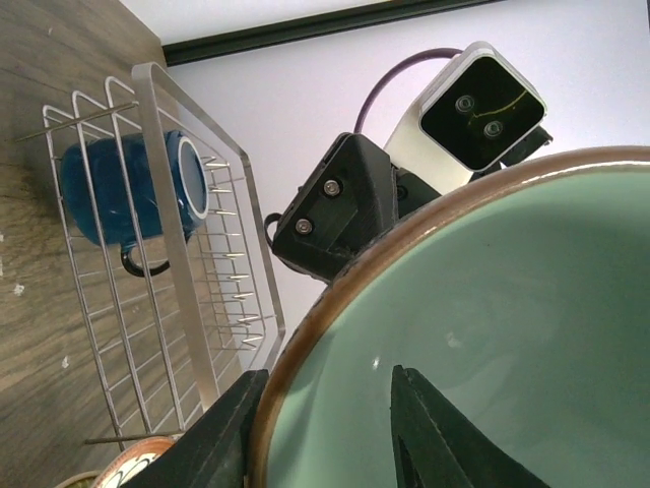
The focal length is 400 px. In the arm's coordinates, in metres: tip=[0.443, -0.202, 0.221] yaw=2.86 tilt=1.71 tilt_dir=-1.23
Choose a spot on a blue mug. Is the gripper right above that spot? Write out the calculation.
Blue mug: at (190, 187)
Spot straight below the gripper: (326, 393)
Gap right in the picture ~ -0.151 m
Gap up in the picture ~ 0.203 m
Picture right, in the arm's axes = (cos(yaw), sin(yaw)) = (cos(2.86), sin(2.86)) = (-0.961, 0.278)
Picture up, in the arm's axes = (-sin(yaw), cos(yaw)) = (-0.278, -0.961)
Move = gap right * picture right + gap up * picture up = -0.151 * (-0.961, 0.278) + 0.203 * (-0.278, -0.961) = (0.089, -0.237) m
New position = tip + move = (0.443, -0.202) + (0.089, -0.237) = (0.532, -0.439) m
Distance to move = sqrt(0.089**2 + (-0.237)**2) = 0.253 m
Lined up (within 0.02 m)? 0.253 >= 0.02, so no
